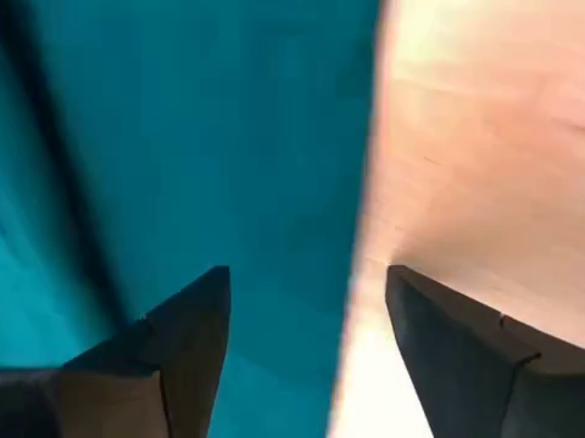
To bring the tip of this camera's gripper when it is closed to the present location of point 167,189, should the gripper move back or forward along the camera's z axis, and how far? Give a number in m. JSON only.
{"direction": "forward", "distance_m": 0.022}

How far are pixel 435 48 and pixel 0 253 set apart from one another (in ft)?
0.652

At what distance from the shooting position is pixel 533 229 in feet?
0.302

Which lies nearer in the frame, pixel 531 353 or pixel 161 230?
pixel 531 353

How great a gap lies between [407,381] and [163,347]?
87 mm

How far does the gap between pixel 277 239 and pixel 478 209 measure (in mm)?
56

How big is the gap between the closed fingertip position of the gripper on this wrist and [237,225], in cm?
3.3

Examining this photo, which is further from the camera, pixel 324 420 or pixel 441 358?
pixel 324 420

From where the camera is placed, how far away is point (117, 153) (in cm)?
13.6

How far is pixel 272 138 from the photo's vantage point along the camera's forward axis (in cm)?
10.9

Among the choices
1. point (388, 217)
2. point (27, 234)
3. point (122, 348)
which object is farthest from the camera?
point (27, 234)

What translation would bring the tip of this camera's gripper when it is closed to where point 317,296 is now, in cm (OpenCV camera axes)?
(0.2, 0.6, 1.3)

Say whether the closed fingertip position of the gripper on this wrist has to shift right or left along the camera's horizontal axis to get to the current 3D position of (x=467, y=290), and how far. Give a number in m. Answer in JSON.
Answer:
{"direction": "right", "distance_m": 0.039}

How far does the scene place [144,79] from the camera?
0.120 m

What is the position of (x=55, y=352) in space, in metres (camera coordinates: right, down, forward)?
(-0.118, 0.067, 0.192)

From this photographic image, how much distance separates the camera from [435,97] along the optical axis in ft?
0.295

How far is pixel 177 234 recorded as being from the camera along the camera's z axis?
13.7 centimetres

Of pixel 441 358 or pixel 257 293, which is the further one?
pixel 257 293

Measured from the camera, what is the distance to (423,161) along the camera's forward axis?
0.315ft

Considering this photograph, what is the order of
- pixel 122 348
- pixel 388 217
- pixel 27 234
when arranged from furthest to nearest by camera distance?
pixel 27 234 → pixel 388 217 → pixel 122 348

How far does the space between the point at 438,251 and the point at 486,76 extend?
43mm

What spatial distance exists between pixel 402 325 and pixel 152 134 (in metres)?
0.094

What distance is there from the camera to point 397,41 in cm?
8.9

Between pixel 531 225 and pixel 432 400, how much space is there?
0.045 meters

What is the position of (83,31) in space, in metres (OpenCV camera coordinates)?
(-0.066, -0.060, 0.122)

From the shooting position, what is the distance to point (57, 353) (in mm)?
190

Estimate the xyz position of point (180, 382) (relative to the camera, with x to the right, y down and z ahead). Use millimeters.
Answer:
(-18, 27, 64)
